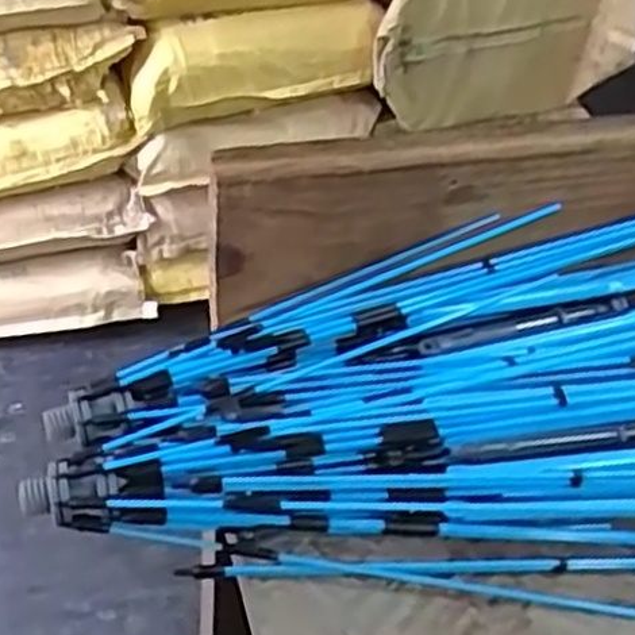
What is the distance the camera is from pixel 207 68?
133.3 centimetres

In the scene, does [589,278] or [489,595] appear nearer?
[489,595]

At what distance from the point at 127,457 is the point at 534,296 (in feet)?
0.65

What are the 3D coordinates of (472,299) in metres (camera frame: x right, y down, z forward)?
(0.066, -0.009, 0.439)

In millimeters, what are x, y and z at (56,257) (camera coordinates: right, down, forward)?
(-410, -93, 1463)

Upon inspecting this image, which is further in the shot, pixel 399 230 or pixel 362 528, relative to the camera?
pixel 399 230

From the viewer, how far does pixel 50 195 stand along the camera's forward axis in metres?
1.37

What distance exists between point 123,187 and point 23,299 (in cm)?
23.9

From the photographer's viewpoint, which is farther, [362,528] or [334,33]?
[334,33]

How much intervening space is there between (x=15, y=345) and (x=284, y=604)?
119.8 centimetres

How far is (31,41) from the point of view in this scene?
126.6 cm

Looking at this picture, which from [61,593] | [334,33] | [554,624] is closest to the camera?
[554,624]

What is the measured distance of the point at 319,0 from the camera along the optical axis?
134.3 centimetres

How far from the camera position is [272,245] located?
1.466 ft

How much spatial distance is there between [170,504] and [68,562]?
36.69 inches

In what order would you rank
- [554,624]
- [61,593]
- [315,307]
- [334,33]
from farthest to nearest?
[334,33] > [61,593] > [315,307] > [554,624]

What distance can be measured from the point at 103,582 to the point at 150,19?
0.75 meters

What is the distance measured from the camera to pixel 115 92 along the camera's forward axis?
4.386 feet

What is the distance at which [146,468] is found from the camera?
357 mm

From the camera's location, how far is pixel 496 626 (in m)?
0.37

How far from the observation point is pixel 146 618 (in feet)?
3.83

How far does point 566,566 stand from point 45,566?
0.96m

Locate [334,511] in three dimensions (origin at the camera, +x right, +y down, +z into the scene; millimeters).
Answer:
(5, 73, 376)
